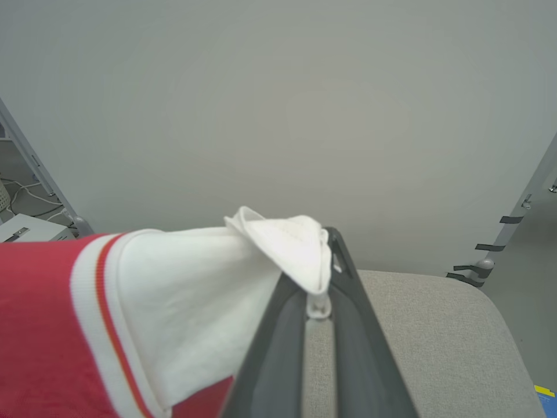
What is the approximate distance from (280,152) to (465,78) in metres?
0.365

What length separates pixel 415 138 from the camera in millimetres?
522

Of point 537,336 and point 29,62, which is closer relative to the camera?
point 29,62

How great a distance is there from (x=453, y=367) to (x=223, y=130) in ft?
1.922

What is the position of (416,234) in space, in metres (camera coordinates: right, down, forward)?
(0.343, 0.063, 0.673)

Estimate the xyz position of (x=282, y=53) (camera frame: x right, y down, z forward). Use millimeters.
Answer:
(8, -265, 482)

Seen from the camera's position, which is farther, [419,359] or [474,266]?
[474,266]

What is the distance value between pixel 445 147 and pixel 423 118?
7.8cm

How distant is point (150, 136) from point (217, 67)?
0.244m

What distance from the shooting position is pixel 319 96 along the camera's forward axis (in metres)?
0.515

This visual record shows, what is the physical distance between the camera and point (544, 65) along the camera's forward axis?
391 mm

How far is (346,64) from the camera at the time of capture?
1.539 feet

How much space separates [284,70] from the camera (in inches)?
19.73

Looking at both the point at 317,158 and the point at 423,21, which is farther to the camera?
the point at 317,158

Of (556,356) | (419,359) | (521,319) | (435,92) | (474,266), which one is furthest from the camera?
(521,319)

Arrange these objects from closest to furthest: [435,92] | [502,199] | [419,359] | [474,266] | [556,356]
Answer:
[419,359] → [435,92] → [502,199] → [474,266] → [556,356]

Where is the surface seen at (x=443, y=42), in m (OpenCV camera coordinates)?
(0.256, -0.260, 0.410)

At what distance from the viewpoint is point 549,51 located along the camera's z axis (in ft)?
1.237

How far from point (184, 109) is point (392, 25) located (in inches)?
16.45

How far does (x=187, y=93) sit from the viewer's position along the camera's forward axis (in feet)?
1.889

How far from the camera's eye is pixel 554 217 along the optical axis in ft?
4.188

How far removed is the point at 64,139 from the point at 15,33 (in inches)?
9.25

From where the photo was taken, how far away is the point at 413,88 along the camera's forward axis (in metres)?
0.465
